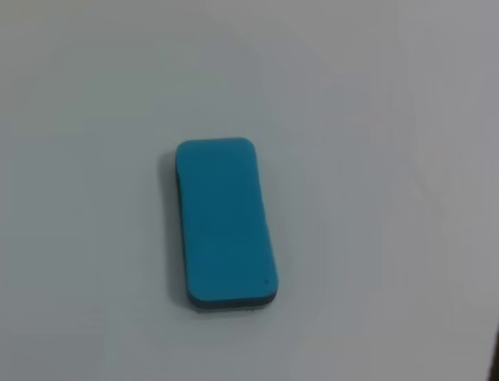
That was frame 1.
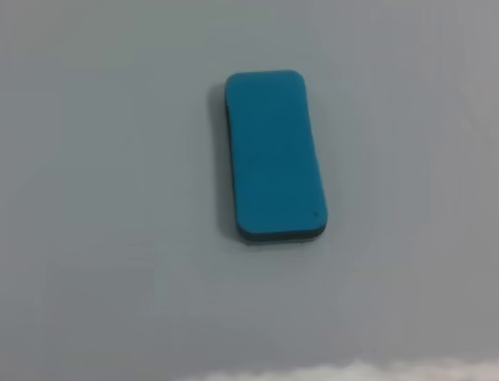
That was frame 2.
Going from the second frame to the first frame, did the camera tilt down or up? Up.
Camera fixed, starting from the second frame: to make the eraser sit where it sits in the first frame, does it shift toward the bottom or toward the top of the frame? Toward the bottom.
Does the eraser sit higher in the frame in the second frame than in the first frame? Yes.
